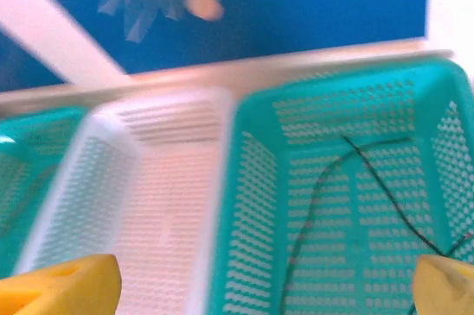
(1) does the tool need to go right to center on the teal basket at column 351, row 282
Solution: Yes
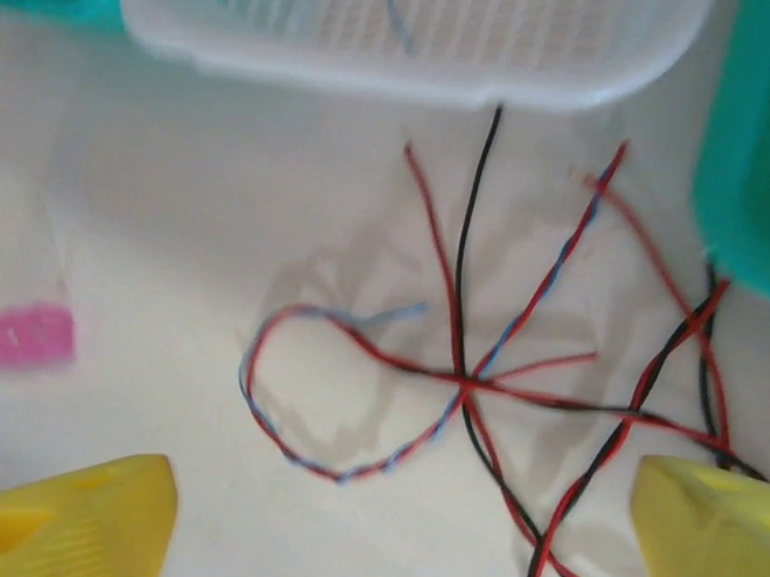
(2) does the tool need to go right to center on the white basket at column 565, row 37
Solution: Yes
